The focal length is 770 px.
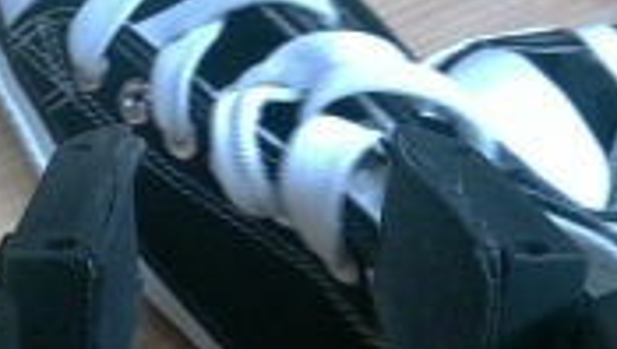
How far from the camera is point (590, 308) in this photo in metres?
0.079

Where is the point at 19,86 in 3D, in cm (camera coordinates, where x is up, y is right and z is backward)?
(2.2, -7.1, -17.9)

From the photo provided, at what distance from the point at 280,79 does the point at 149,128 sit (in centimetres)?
3.1

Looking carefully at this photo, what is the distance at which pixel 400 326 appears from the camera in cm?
10.1

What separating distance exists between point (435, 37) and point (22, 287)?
0.252m

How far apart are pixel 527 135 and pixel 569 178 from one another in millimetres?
15

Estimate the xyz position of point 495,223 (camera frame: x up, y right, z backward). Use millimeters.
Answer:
(-5, 19, -85)

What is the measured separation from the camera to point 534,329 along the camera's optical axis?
82 mm

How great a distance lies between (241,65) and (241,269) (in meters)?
0.044

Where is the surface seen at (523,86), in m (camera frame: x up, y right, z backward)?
(0.024, 0.056, -0.216)

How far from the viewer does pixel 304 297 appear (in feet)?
0.494

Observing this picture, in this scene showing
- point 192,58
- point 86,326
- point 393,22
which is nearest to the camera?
point 86,326

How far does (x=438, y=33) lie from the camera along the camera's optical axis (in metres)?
0.306

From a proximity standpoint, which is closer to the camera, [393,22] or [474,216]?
[474,216]

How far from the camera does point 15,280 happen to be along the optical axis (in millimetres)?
72

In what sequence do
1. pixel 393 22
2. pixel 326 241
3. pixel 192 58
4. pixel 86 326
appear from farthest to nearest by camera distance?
1. pixel 393 22
2. pixel 192 58
3. pixel 326 241
4. pixel 86 326

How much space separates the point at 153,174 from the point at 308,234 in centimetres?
4.3

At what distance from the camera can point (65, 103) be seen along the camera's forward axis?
17.4cm

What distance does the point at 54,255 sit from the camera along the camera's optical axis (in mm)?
73

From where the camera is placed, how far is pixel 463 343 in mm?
86

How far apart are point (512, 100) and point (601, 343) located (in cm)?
14.5

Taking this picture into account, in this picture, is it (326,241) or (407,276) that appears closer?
(407,276)

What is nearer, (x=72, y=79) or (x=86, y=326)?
(x=86, y=326)
